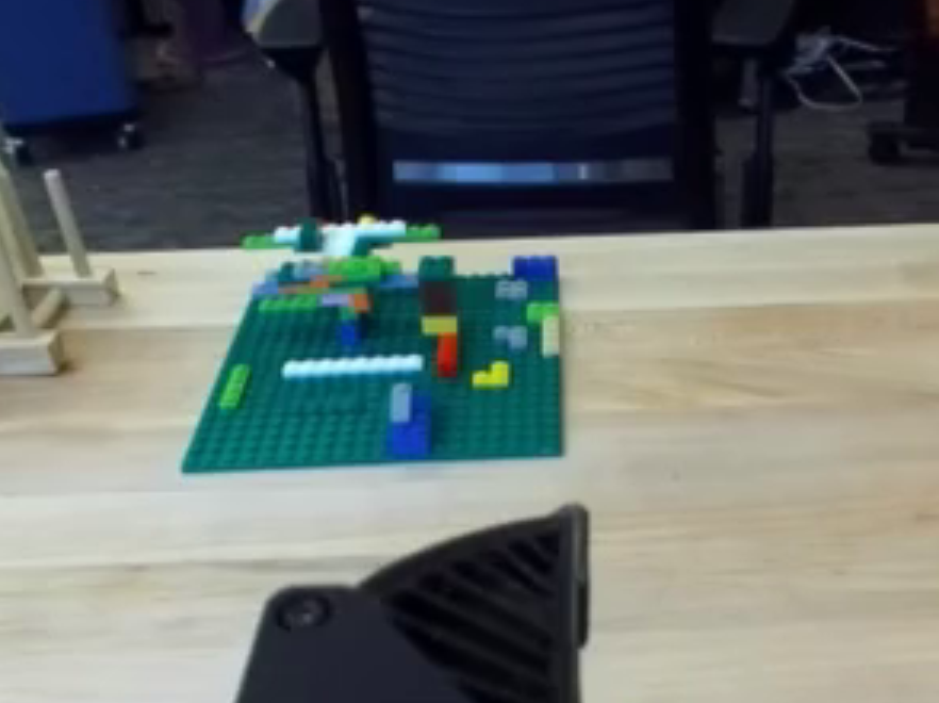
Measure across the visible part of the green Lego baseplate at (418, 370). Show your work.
Actual size ≈ 15.6 cm
Edge pixels: (214, 379), (559, 364)
Size in the image = sqrt((559 - 214)^2 + (379 - 364)^2) = 345 px
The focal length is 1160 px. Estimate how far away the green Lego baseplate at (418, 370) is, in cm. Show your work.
Distance from the camera = focal length * actual size / size in the image = 1160 * 15.6 / 345 = 52.5 cm
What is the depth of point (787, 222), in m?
2.527
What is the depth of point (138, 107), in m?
3.000
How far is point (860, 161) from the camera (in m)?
2.811
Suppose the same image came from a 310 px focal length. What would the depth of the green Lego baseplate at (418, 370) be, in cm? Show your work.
Distance from the camera = focal length * actual size / size in the image = 310 * 15.6 / 345 = 14.0 cm
